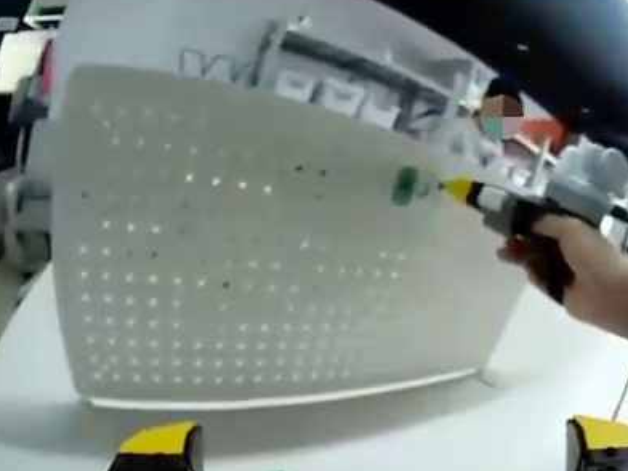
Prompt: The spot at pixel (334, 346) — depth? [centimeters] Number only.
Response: 42.8

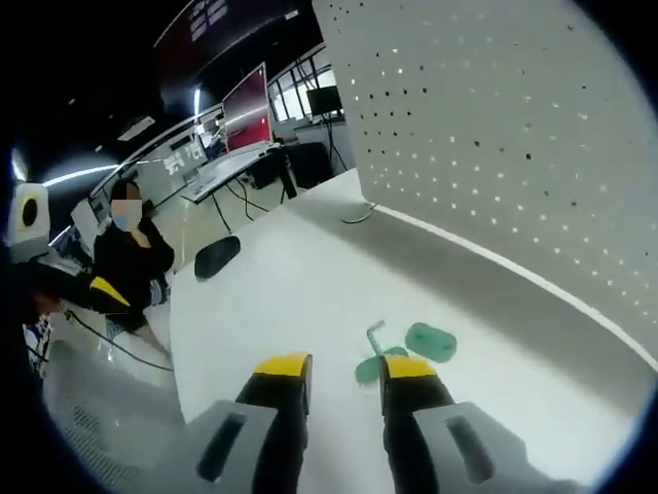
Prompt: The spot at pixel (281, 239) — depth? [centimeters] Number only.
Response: 34.8

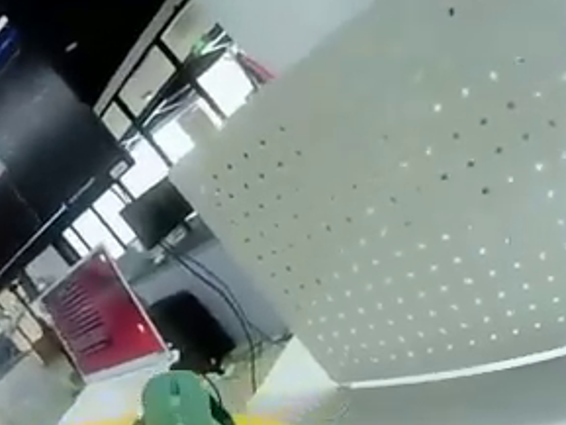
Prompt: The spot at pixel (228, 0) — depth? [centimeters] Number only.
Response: 268.6

